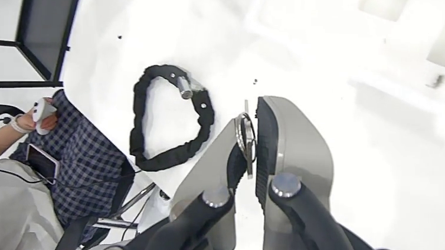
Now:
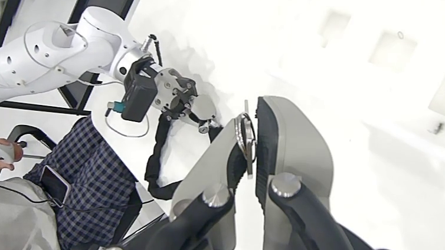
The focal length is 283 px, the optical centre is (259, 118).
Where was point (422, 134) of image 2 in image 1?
[419, 88]
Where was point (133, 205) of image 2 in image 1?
[126, 175]
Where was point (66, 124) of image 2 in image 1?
[44, 98]
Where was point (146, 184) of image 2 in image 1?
[132, 158]
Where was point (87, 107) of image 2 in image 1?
[61, 78]
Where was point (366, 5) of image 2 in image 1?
out of view
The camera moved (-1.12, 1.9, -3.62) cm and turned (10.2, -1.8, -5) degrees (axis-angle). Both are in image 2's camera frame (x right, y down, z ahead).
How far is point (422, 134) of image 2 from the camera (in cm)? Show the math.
Same point in image 1: (419, 88)
Lens distortion: too large to triangulate
Depth by eye ≈ 34.4 cm
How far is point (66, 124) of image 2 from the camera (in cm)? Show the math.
Same point in image 1: (44, 98)
Lens distortion: too large to triangulate
Depth by eye ≈ 199.8 cm
